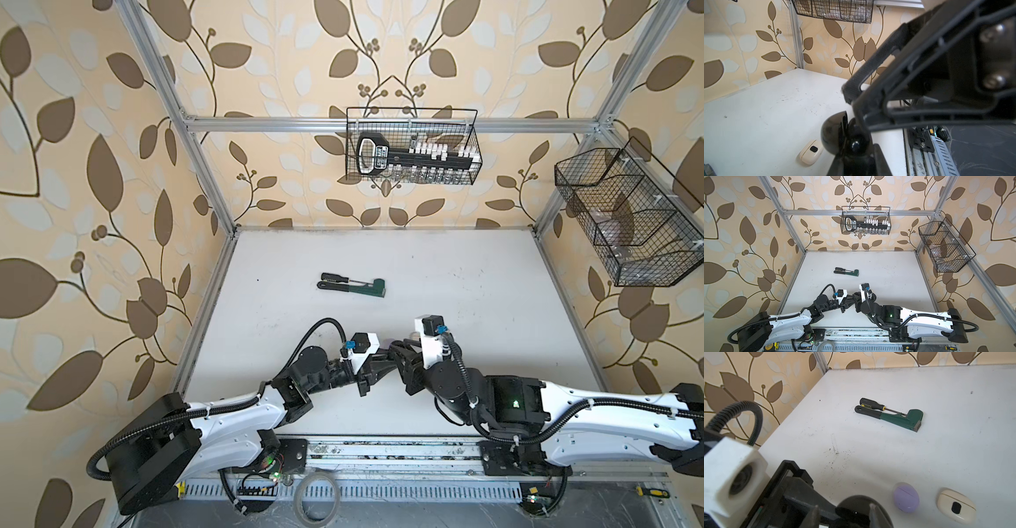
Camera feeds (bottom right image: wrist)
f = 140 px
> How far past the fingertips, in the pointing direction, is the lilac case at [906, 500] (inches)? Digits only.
5.9
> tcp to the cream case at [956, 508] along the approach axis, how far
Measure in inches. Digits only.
4.3
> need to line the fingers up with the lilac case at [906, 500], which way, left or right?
right
